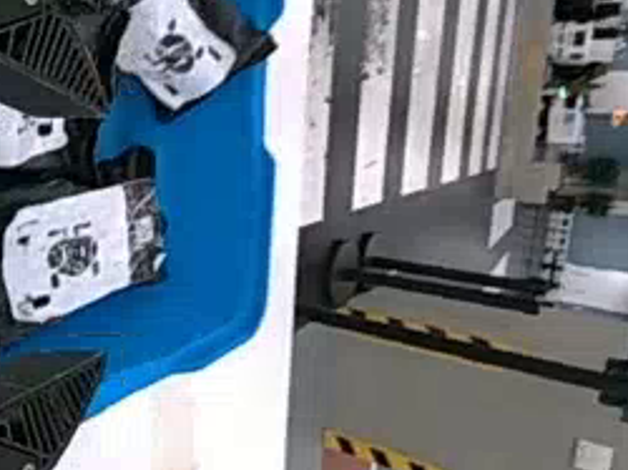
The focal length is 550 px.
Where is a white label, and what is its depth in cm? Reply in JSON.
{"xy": [66, 255], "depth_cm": 25.5}
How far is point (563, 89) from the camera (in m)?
8.370
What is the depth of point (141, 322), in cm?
31.7
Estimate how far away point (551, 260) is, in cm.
1247.5
